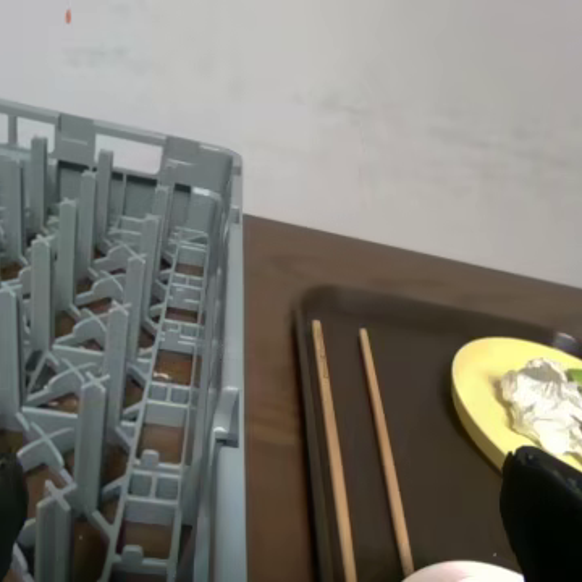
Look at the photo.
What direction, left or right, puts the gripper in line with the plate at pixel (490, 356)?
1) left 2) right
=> 2) right
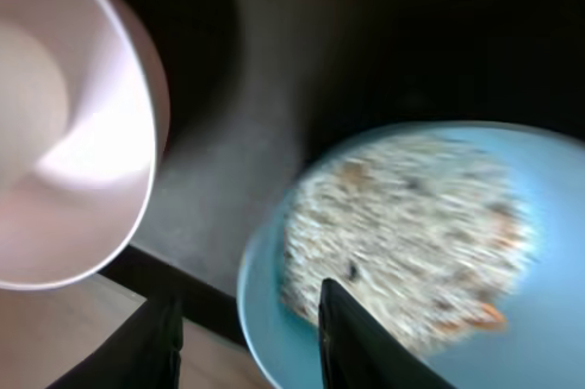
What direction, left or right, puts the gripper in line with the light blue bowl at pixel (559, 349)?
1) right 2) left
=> 1) right
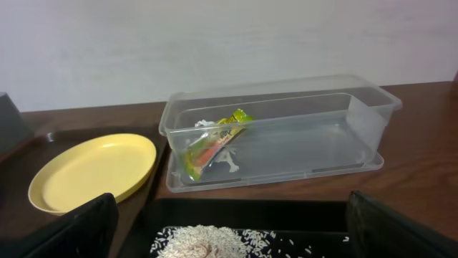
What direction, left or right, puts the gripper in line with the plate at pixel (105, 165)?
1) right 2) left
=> 2) left
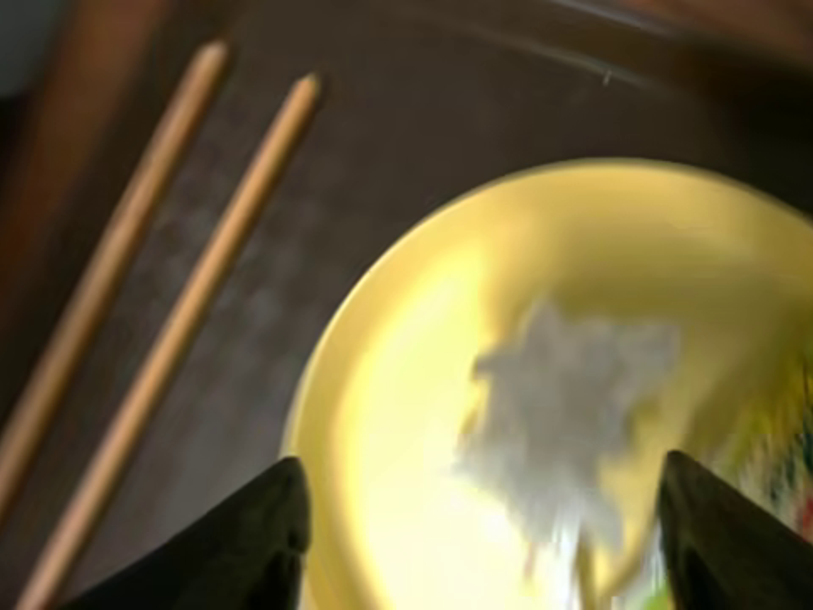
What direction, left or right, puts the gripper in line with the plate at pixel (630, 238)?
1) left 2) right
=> 2) right
